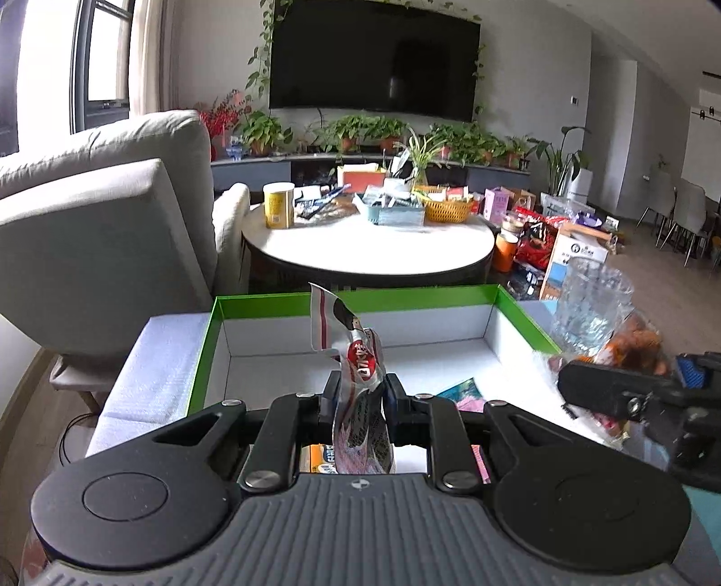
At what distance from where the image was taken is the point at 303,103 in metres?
2.118

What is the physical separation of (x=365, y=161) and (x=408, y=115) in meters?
0.583

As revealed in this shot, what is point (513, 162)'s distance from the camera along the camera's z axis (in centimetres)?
249.8

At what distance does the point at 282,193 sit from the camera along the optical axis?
859mm

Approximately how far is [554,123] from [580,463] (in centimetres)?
355.9

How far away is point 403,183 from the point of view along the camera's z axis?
1.051m

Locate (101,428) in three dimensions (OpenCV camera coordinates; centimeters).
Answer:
(-22.7, 11.1, 21.6)

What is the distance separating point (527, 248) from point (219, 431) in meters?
1.049

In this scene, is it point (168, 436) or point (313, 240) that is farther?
point (313, 240)

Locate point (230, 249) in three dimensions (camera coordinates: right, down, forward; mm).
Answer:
(-309, -125, 756)

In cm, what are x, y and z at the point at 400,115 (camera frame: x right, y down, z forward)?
(31.2, -143.6, 230.7)

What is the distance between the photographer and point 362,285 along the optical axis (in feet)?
2.320

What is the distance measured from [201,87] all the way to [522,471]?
268.2 cm

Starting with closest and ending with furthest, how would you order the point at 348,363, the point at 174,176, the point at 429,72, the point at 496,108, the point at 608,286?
the point at 348,363, the point at 608,286, the point at 174,176, the point at 429,72, the point at 496,108

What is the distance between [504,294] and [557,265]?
0.575 metres

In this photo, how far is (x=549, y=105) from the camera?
7.991 ft

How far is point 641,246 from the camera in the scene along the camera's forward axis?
102.83 inches

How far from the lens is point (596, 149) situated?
2.974 m

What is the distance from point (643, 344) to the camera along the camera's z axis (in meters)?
0.107

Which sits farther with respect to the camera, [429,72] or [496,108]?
[496,108]

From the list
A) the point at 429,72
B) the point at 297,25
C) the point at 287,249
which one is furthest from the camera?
the point at 429,72

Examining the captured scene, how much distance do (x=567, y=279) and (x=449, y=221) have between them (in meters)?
0.737

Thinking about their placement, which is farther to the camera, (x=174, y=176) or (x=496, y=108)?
(x=496, y=108)
